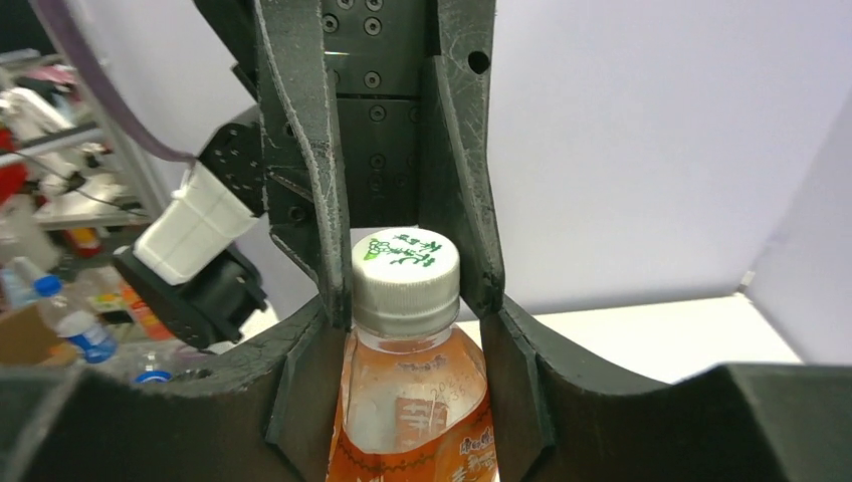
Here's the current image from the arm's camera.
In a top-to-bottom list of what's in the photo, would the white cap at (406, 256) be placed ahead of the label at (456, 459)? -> Yes.
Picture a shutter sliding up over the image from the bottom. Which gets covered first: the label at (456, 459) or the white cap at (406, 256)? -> The label.
